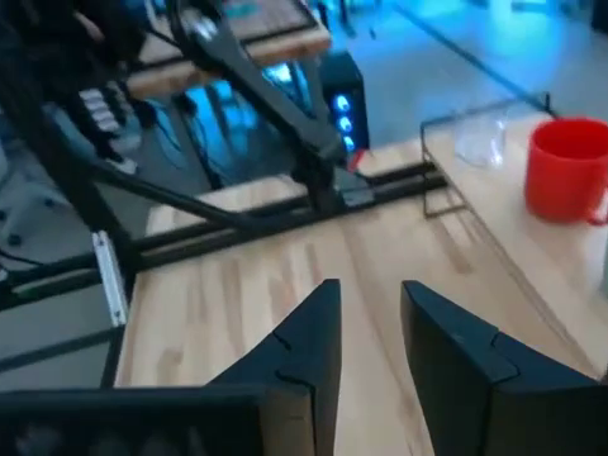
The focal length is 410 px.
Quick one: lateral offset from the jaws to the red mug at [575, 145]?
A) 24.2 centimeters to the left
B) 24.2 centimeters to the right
B) 24.2 centimeters to the right
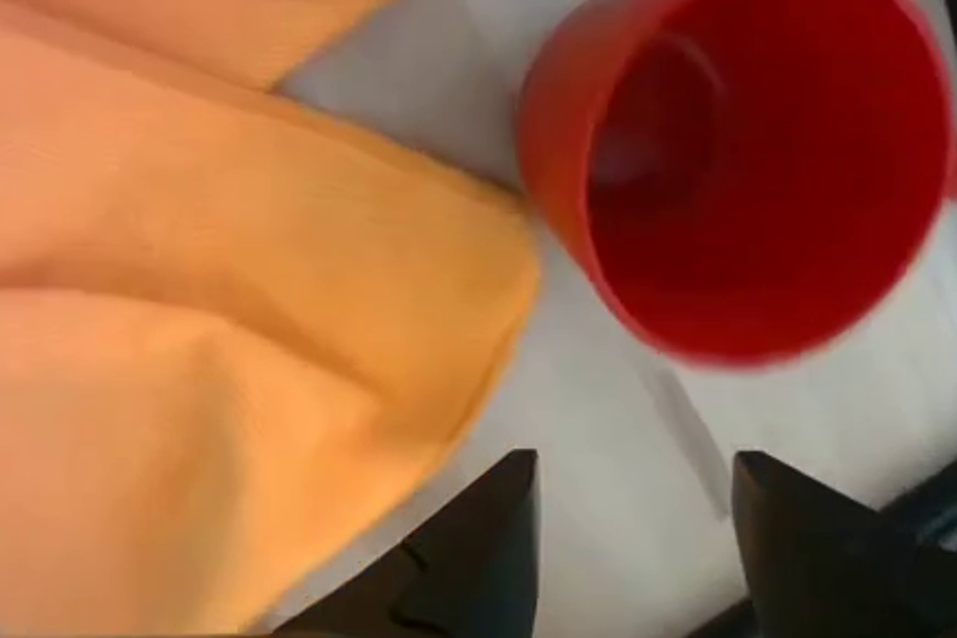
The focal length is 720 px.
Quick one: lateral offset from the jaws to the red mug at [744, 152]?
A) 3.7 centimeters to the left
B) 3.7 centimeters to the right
B) 3.7 centimeters to the right
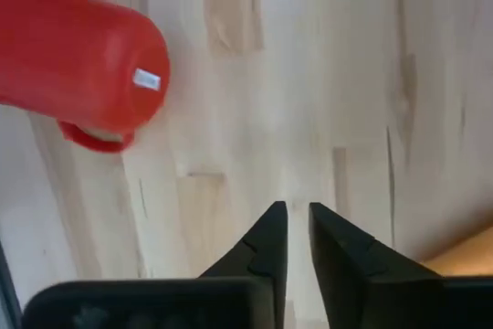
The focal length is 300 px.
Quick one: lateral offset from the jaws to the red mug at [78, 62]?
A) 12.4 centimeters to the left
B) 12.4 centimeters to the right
A) 12.4 centimeters to the left
